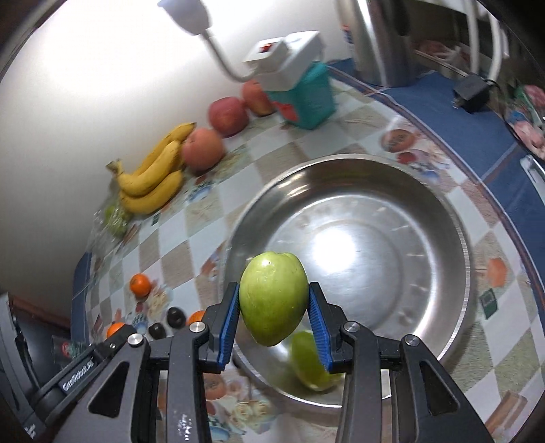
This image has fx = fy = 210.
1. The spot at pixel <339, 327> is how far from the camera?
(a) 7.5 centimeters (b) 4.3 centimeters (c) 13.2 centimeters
(a)
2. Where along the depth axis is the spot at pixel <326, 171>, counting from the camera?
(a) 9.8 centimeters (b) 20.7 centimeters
(b)
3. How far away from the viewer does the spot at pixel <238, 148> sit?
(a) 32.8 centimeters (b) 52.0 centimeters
(a)
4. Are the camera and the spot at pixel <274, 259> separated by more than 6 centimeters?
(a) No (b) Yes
(b)
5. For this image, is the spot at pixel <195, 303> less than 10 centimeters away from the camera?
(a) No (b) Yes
(a)
